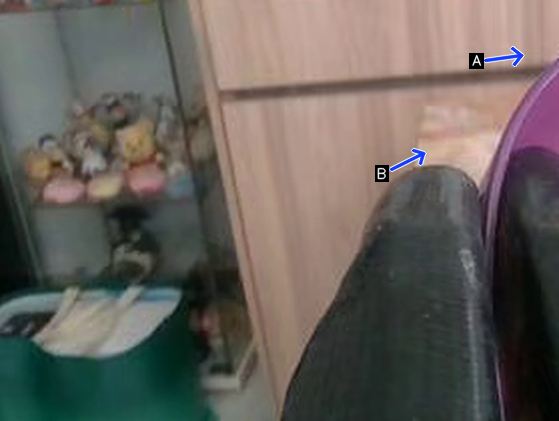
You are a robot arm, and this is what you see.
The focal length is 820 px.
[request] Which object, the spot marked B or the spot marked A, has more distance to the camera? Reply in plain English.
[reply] Of the spot marked B and the spot marked A, the one with the larger depth is the spot marked A.
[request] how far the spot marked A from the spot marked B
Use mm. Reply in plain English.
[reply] Between the spot marked A and the spot marked B, the distance is 331 mm.
